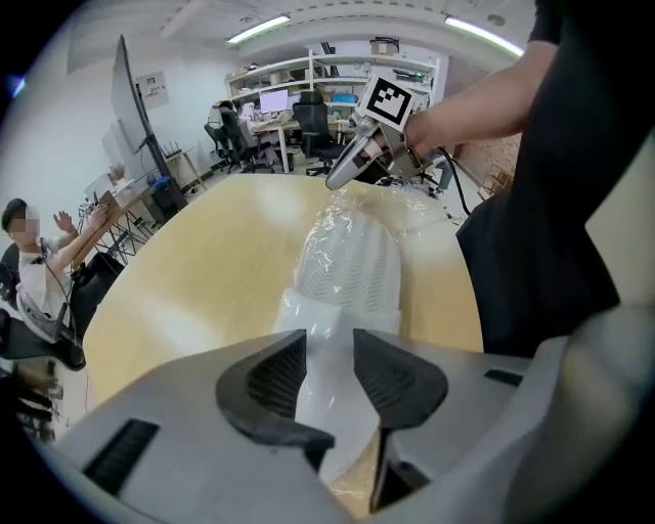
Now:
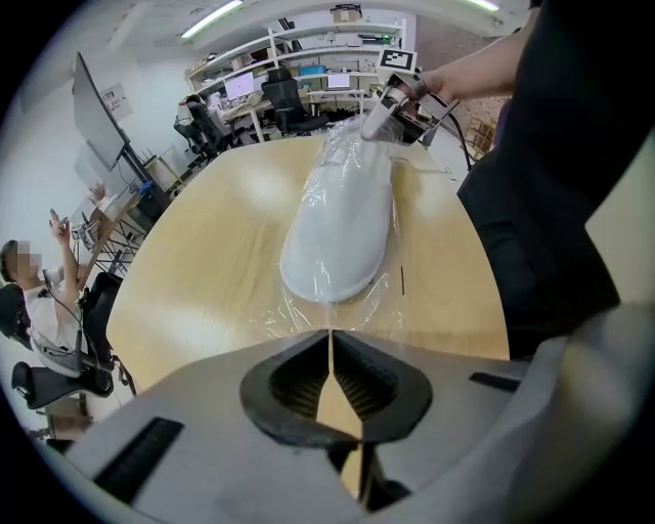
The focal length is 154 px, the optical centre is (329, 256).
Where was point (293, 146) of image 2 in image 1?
[297, 189]
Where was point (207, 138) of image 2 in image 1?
[233, 146]
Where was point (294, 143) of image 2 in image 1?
[300, 185]
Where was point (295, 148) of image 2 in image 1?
[298, 193]
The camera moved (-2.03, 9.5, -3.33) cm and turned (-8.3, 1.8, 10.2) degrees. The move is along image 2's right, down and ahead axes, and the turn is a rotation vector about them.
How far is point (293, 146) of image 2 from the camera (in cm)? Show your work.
Same point in image 1: (297, 189)
Lens distortion: too large to triangulate
Estimated depth ≈ 33.5 cm
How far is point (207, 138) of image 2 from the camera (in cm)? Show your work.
Same point in image 1: (233, 146)
Lens distortion: too large to triangulate
Estimated depth ≈ 143.0 cm
